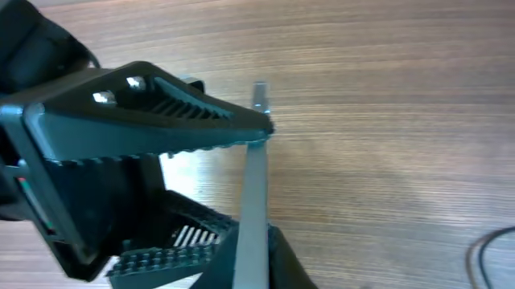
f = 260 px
Q1. How much distance separates the camera from the phone at <256, 177>? Round it.
A1. 10 centimetres.

Q2. Give me the in-plane correction for aiming the gripper at the phone at <256, 177>. Round it.
A2. Right by 0 centimetres; up by 2 centimetres.

